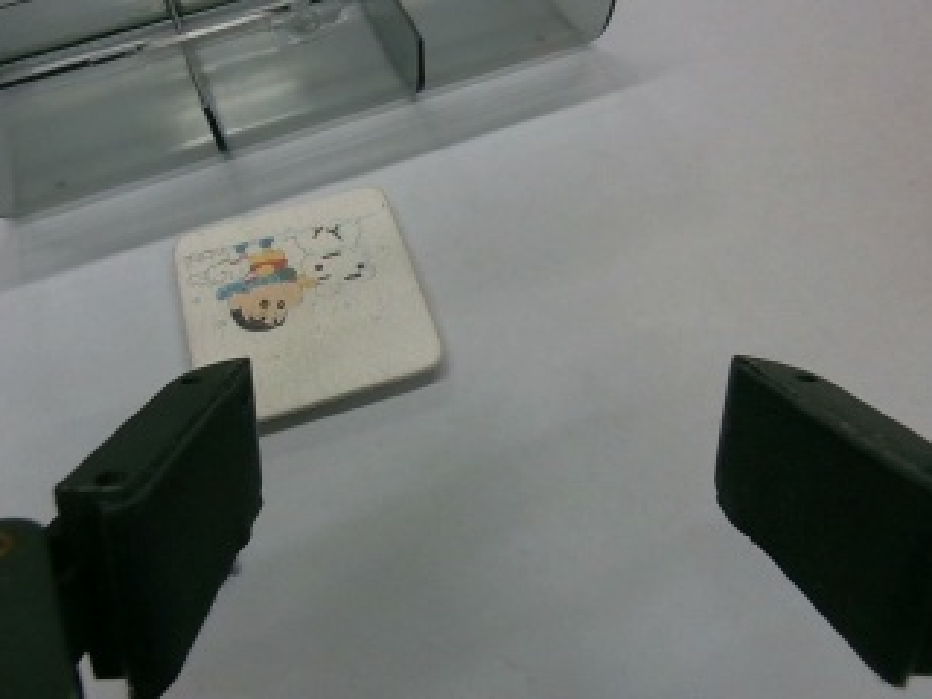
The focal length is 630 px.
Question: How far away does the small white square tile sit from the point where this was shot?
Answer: Estimated at 15.9 centimetres.

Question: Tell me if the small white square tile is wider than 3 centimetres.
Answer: Yes

